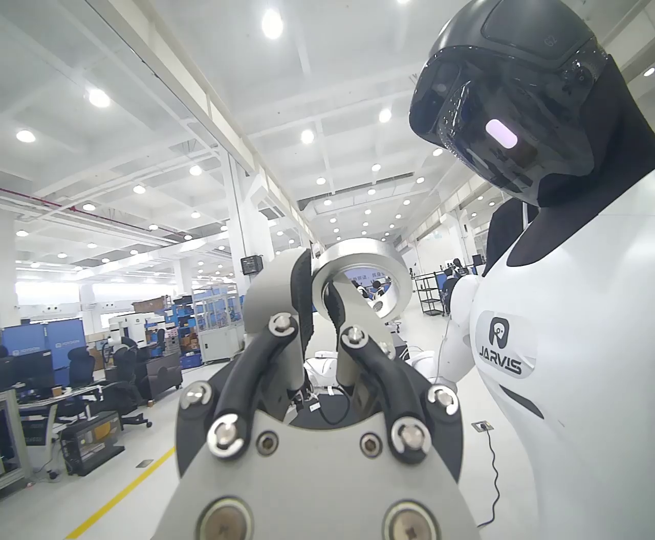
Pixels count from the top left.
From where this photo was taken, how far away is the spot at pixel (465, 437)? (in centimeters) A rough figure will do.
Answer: about 171 cm
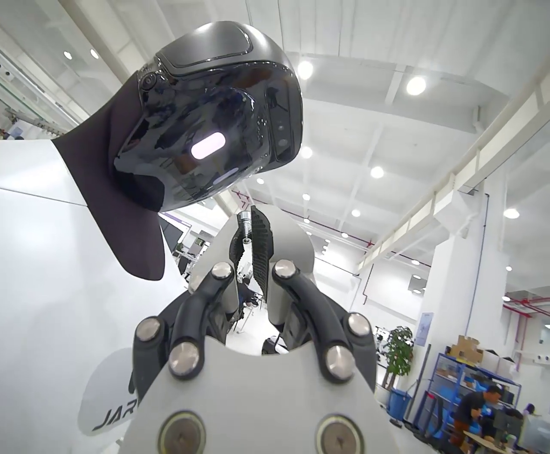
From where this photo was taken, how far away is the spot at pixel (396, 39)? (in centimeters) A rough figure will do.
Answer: about 293 cm
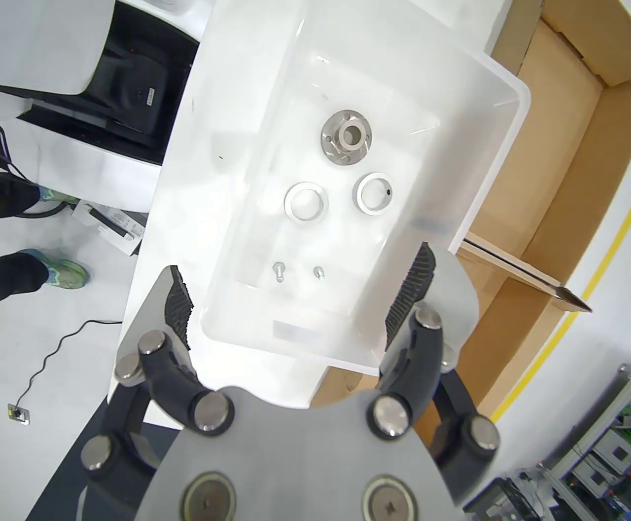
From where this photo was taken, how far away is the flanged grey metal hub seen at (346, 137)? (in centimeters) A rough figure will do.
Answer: about 25 cm
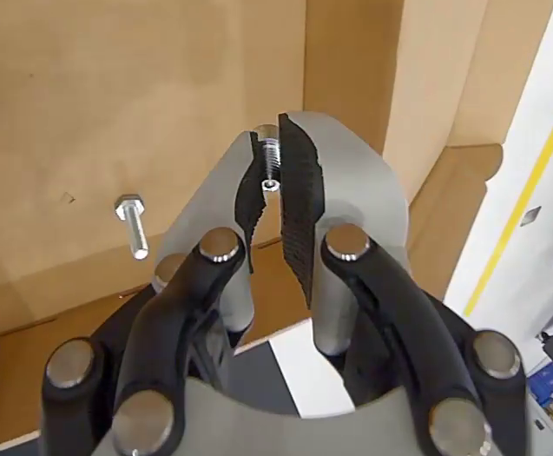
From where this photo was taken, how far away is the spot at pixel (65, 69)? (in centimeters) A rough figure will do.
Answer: about 18 cm
